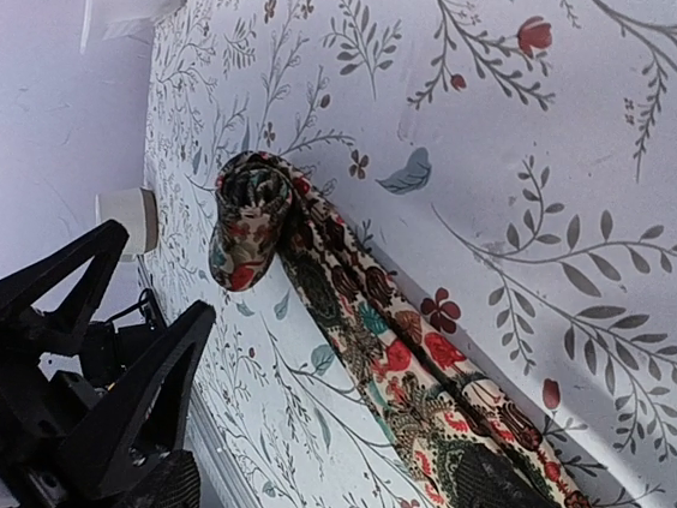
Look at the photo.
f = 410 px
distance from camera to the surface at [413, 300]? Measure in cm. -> Around 14.8cm.
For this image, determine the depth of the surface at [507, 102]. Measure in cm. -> Around 10.7cm.
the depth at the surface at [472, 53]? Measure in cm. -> Around 11.4cm.
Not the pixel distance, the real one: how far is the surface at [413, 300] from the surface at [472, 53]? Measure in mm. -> Around 88mm.
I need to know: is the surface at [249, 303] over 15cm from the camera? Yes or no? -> Yes.
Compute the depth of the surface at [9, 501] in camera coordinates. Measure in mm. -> Around 88mm.
